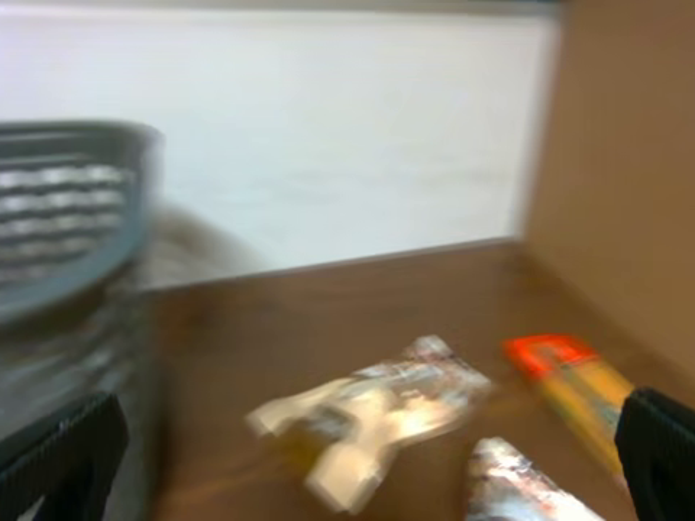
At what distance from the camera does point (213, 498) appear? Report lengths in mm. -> roughly 417 millimeters
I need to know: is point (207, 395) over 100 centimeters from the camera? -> no
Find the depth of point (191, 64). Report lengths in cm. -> roughly 56.5 centimeters
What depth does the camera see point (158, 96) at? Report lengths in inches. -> roughly 22.5 inches
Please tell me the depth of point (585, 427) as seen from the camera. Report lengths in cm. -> roughly 46.2 centimeters
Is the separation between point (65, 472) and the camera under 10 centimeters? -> yes
